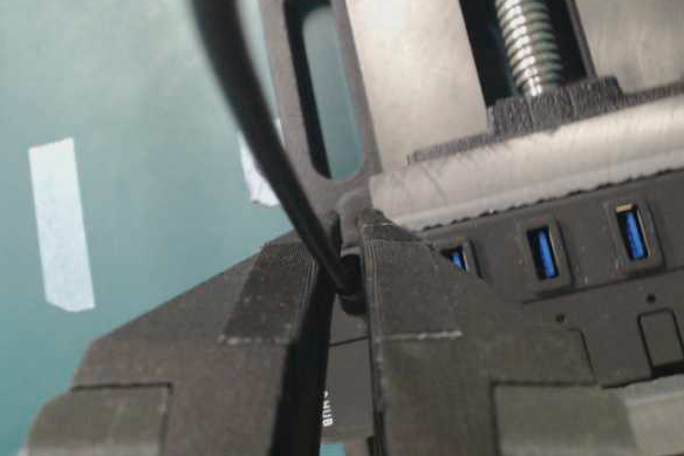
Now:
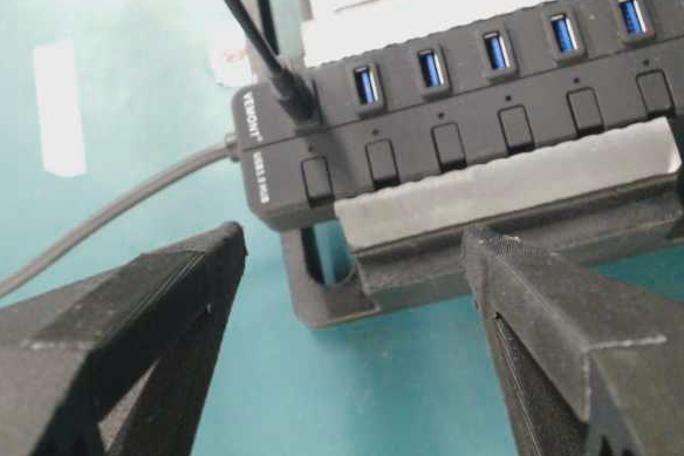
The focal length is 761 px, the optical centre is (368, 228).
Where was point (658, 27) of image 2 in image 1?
out of view
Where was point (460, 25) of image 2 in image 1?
[582, 189]
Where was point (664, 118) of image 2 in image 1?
out of view
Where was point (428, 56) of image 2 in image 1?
[540, 234]
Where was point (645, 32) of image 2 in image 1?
out of view
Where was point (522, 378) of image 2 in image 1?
on the gripper
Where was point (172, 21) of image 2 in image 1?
[196, 118]
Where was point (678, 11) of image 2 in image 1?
out of view
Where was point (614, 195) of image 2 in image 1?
out of view
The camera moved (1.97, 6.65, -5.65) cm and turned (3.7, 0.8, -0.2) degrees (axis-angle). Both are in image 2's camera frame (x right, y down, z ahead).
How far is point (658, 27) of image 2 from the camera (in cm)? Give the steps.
Same point in image 1: out of view, so can't triangulate
Depth ~ 22.6 cm
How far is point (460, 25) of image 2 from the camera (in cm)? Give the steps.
Same point in image 1: (582, 189)
Lens distortion: small
Corrected for the turn = (582, 189) rotated by (-3.7, -0.8, 0.2) degrees = (570, 239)
Shift in y = 239 - 25 = 214 px
Pixels from centre = 239 - 228 = 11 px
Depth = (focal length * move down - pixels from centre * move ahead) / shift = (761 * 6.65 - 11 * (-5.65)) / 214 = (5060.65 - (-62.15)) / 214 = 5122.8 / 214 = 23.9 cm
